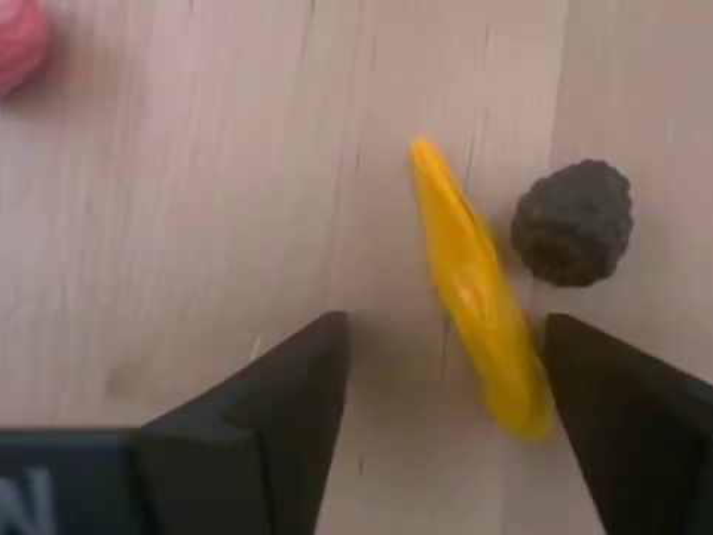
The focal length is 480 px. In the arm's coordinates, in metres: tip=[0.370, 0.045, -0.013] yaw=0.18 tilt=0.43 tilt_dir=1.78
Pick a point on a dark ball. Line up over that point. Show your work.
Dark ball: pixel (572, 222)
Spot straight below the gripper: (447, 346)
Gap right in the picture ≈ 0.022 m
Gap up in the picture ≈ 0.025 m
Picture right, in the arm's axes = (cos(yaw), sin(yaw)) = (cos(0.18), sin(0.18)) = (0.984, 0.179)
Picture up, in the arm's axes = (-sin(yaw), cos(yaw)) = (-0.179, 0.984)
Move = gap right × picture right + gap up × picture up = 0.022 × (0.984, 0.179) + 0.025 × (-0.179, 0.984) = (0.017, 0.029) m
New position = tip + move = (0.370, 0.045) + (0.017, 0.029) = (0.387, 0.074) m
Length of the move = √(0.017² + 0.029²) = 0.034 m
Lined up before the move (within 0.02 m)? 0.034 ≥ 0.02, so no
